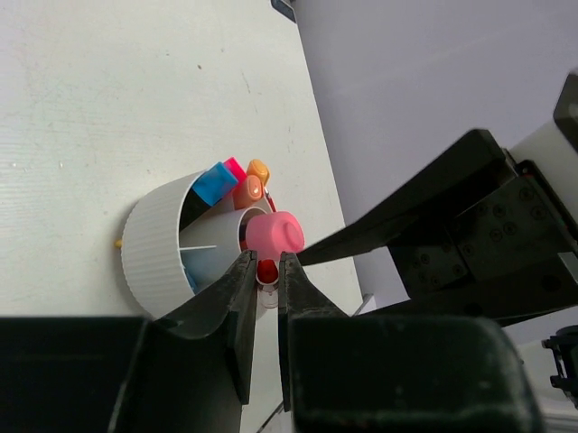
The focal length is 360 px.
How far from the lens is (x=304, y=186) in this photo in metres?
0.687

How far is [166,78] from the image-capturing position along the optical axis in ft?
1.384

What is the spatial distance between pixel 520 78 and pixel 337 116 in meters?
0.373

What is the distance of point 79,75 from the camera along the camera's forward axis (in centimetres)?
32.6

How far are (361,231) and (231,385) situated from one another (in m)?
0.143

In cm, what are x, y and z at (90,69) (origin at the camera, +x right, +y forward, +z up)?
(-18.4, 33.7, 14.4)

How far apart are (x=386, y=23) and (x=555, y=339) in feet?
2.216

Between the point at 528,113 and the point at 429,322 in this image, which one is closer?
the point at 429,322

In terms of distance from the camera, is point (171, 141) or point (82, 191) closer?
point (82, 191)

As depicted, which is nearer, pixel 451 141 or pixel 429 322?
pixel 429 322

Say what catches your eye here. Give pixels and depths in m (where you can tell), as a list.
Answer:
- thin red pen (265, 274)
- cup (155, 252): 0.282 m

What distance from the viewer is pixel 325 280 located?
2.264 feet

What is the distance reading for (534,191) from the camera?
0.535ft

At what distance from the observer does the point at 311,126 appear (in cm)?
76.4

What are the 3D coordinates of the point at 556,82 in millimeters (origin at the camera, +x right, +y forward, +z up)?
(506, 646, 253)

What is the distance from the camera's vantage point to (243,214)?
0.305 metres

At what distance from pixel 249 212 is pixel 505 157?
7.95 inches

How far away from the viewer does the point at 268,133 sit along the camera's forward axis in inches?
23.78
